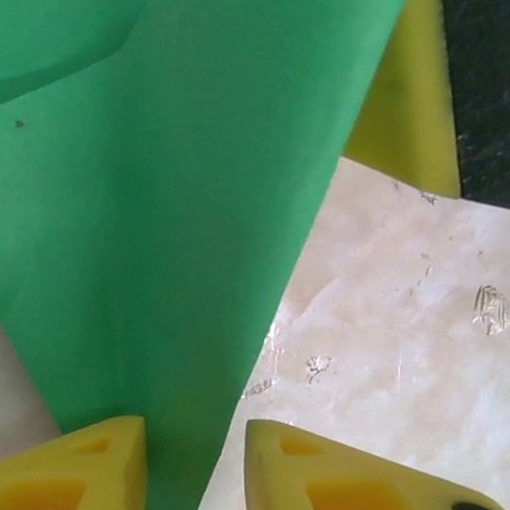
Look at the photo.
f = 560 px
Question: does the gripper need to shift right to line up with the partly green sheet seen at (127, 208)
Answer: no

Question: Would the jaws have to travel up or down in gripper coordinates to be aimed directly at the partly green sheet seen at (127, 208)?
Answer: up

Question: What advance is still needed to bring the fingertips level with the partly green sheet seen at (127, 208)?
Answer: 1.3 cm

